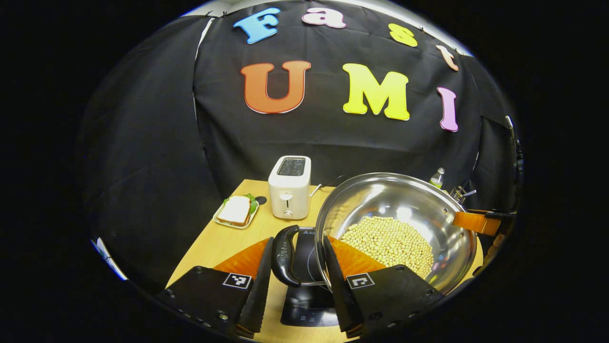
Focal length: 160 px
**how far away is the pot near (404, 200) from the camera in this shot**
About 212 millimeters

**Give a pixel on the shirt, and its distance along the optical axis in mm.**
No shirt in view, so I can't say.

